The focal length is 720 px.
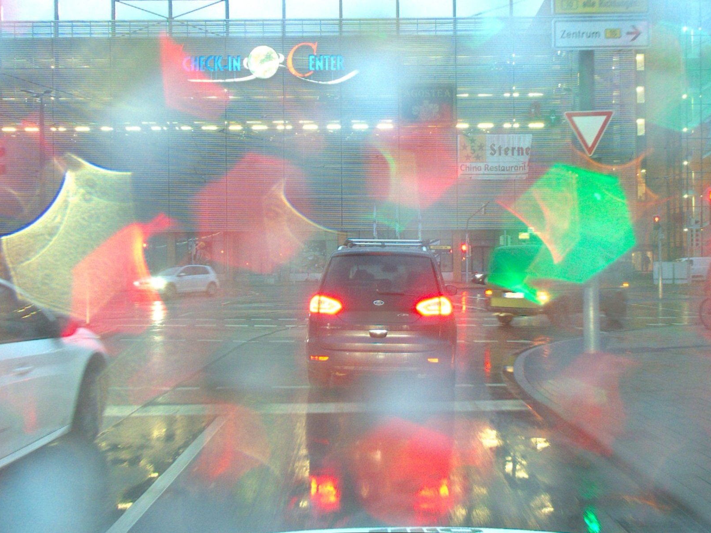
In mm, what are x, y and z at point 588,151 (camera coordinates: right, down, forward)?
(3957, -1870, 12034)

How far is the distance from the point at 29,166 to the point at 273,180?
56.1m

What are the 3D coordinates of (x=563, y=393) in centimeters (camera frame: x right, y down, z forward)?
(250, 145, 852)

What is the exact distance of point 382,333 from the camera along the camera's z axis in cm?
791

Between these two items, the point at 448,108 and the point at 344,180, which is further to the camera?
the point at 344,180

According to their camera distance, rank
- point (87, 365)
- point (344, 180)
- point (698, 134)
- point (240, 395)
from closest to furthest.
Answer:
point (87, 365) < point (240, 395) < point (698, 134) < point (344, 180)

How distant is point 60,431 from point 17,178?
7308mm

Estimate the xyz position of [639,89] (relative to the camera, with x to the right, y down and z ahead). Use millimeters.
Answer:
(4778, -2833, 11858)

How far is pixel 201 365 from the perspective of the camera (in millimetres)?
10951

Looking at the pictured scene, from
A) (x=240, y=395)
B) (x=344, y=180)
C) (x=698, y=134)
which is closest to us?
(x=240, y=395)

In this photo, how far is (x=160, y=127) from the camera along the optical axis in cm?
6758

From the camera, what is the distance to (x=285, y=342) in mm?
8019

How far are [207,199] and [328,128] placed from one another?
42.3ft

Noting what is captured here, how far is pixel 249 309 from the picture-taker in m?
8.01

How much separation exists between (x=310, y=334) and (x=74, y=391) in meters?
3.13

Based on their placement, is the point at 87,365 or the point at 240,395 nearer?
the point at 87,365

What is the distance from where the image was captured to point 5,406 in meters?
4.56

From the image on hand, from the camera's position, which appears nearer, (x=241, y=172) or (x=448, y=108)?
(x=448, y=108)

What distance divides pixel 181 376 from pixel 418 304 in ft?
11.8

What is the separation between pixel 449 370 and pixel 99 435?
3665 mm

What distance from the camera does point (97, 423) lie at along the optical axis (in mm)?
5890

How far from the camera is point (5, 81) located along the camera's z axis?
11.5 meters

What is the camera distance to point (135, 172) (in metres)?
68.2
